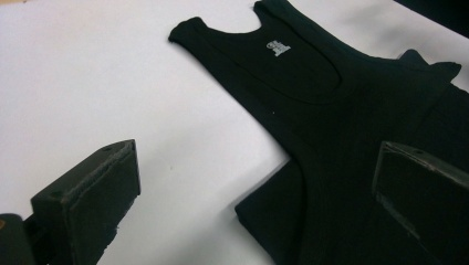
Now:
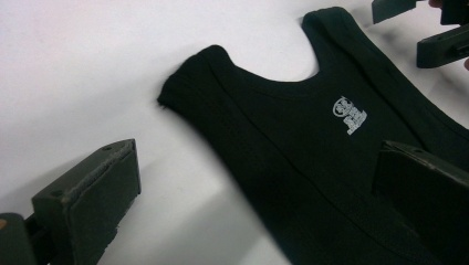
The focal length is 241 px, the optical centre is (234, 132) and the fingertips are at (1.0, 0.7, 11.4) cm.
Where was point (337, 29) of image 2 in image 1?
[276, 7]
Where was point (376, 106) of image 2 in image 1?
[298, 44]
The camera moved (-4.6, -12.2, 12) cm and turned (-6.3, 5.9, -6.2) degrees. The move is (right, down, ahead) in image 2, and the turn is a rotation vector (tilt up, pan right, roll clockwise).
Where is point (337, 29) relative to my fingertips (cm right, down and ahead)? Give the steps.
Same point in image 1: (276, 7)
Lens distortion: small
Without the rotation = (276, 7) rotated by (6.3, -5.9, 6.2) degrees = (268, -22)
Parallax in x = 268 - 337 = -69 px
Pixels from centre = 268 - 234 = 34 px
Depth = (focal length * move right - pixels from centre * move ahead) / parallax = (241 * (-4.6) - 34 * 12) / (-69) = (-1108.6 - 408) / (-69) = -1516.6 / (-69) = 22.0 cm
Right of the camera: about 9.5 cm
Down from the camera: about -9.6 cm
Offset = (right, down, depth) - fingertips = (9.5, -9.6, 22.0) - (1.0, 0.7, 11.4) = (8.5, -10.3, 10.6) cm
Is that point where the fingertips would close? no
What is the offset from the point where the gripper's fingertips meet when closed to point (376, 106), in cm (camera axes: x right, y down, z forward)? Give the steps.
Same point in image 1: (298, 44)
Lens distortion: small
Without the rotation = (298, 44) rotated by (6.3, -5.9, 6.2) degrees = (285, 22)
Parallax in x = 285 - 376 = -91 px
Pixels from centre = 285 - 234 = 51 px
Depth = (focal length * move right - pixels from centre * move ahead) / parallax = (241 * (-4.6) - 51 * 12) / (-91) = (-1108.6 - 612) / (-91) = -1720.6 / (-91) = 18.9 cm
Right of the camera = (x - centre x) * depth / focal length = (376 - 234) * 18.9 / 241 = 11.1 cm
Down from the camera = (y - centre y) * depth / focal length = (106 - 132) * 18.9 / 241 = -2.0 cm
Offset = (right, down, depth) - fingertips = (11.1, -2.0, 18.9) - (1.0, 0.7, 11.4) = (10.1, -2.7, 7.5) cm
Is that point where the fingertips would close? no
